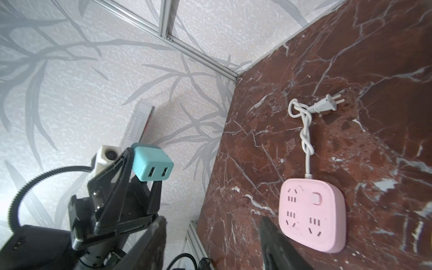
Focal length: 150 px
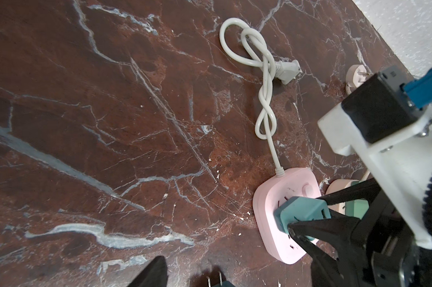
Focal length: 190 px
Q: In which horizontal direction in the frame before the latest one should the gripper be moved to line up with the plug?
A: Right.
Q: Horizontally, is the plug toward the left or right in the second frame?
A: Right.
